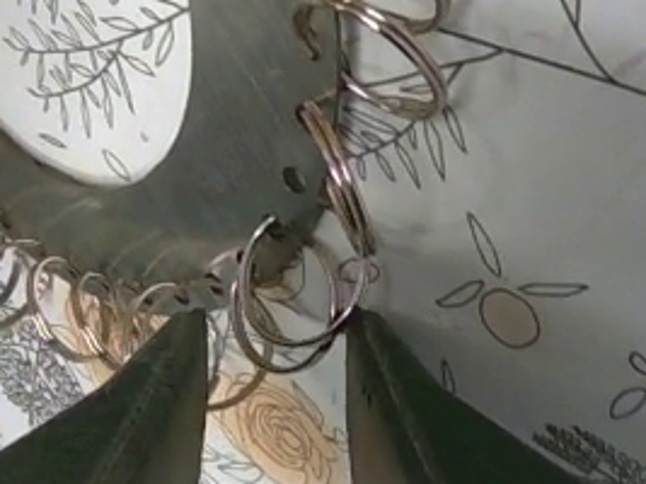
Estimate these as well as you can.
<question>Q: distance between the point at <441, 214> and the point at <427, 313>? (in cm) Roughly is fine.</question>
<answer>About 2 cm, straight-line.</answer>
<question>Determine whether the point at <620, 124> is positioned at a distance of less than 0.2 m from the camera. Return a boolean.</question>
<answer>True</answer>
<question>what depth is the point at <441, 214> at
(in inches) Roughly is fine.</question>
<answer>5 in.</answer>
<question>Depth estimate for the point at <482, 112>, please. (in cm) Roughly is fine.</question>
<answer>Depth: 12 cm.</answer>
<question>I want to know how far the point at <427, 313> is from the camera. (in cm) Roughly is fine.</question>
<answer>That's 14 cm.</answer>
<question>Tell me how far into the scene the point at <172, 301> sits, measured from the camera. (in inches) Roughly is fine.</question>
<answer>Depth: 7 in.</answer>
